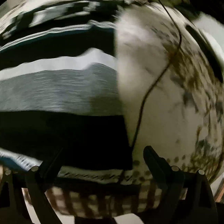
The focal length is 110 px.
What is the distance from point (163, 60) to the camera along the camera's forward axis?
0.623 feet

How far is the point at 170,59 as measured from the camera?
198 millimetres

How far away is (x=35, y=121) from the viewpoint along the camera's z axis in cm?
12.6

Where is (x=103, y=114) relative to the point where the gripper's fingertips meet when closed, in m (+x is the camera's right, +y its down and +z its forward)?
(-0.003, -0.038, 0.020)

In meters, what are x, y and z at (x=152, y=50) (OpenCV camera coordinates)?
(0.090, -0.134, 0.191)

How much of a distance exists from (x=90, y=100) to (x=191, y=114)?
199 millimetres

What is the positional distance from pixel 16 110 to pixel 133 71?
20.5cm

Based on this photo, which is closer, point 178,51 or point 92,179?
point 92,179

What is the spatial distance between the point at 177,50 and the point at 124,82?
209 millimetres

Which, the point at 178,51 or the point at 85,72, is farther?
the point at 178,51

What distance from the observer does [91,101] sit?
14.7 centimetres

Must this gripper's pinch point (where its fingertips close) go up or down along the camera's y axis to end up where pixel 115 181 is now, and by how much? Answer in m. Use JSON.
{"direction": "down", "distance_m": 0.060}

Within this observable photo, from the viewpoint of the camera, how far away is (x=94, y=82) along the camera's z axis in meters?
0.15

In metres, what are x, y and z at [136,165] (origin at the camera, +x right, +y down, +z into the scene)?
(0.038, 0.078, 0.143)

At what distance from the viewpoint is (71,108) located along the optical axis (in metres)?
0.14

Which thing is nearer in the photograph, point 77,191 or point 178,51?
point 77,191

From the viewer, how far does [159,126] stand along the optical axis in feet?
0.52

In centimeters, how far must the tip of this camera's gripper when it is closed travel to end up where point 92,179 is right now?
5.8

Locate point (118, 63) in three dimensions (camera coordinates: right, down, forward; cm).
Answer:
(1.1, -8.1, 16.6)

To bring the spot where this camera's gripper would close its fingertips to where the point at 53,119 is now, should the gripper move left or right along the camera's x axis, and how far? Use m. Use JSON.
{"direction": "left", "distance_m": 0.072}

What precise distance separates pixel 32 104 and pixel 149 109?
0.587ft

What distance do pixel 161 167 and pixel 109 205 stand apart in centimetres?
12.5

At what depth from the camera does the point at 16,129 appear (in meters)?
0.12

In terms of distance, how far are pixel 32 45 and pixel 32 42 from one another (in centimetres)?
1.4

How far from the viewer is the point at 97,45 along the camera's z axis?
0.17 m
